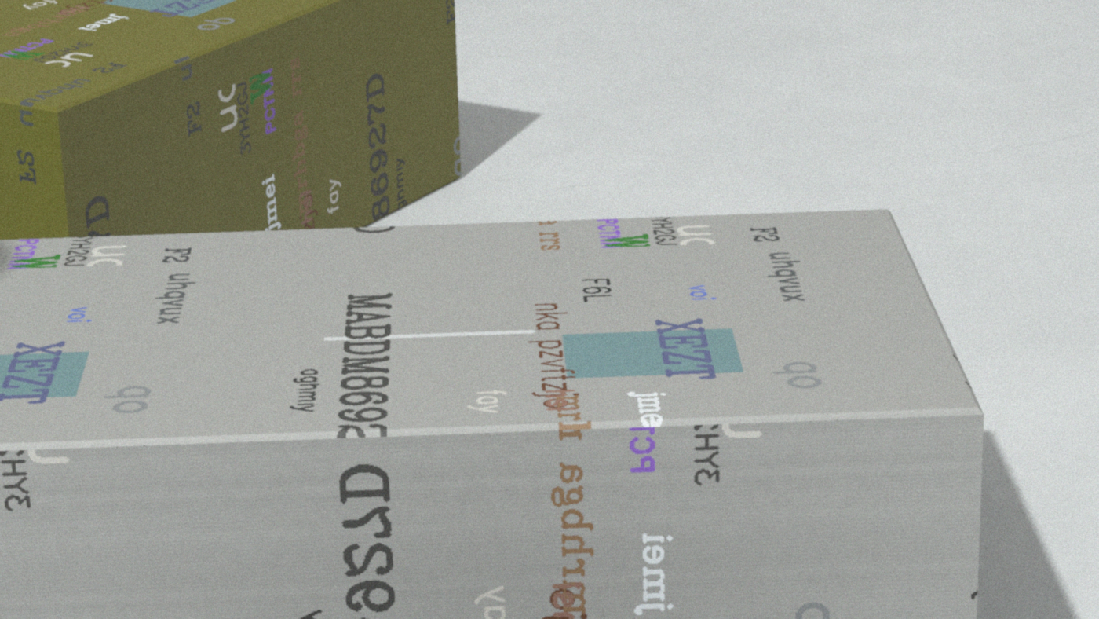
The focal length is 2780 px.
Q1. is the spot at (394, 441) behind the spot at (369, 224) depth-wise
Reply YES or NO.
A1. NO.

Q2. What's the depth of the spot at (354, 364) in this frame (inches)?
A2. Its depth is about 16.6 inches.

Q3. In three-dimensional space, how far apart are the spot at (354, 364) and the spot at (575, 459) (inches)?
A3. It's about 1.6 inches.

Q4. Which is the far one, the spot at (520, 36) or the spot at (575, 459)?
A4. the spot at (520, 36)

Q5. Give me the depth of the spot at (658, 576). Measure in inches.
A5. Around 16.1 inches.

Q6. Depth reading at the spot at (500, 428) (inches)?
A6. Estimated at 15.7 inches.

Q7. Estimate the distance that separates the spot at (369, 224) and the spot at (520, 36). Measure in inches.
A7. That's roughly 6.6 inches.

